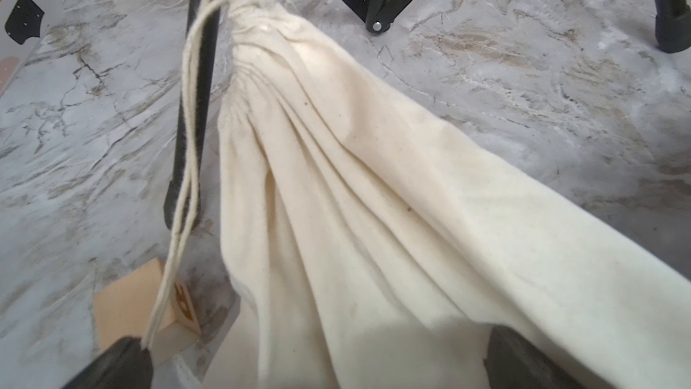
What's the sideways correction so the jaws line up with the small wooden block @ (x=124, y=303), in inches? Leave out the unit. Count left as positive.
+3.2
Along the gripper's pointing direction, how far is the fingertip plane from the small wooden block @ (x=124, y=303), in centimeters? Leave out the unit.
4.3
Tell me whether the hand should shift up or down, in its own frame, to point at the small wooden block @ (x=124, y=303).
down
